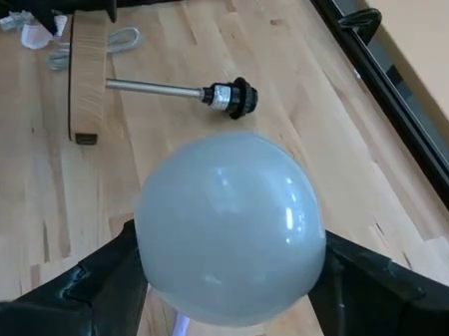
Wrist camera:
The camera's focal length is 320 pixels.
Please work out how wide the lightbulb is.
A: 5.1 cm
B: 3.1 cm

A

What's the range from the camera to the lightbulb?
A: 8.3 cm
B: 4.7 cm

A

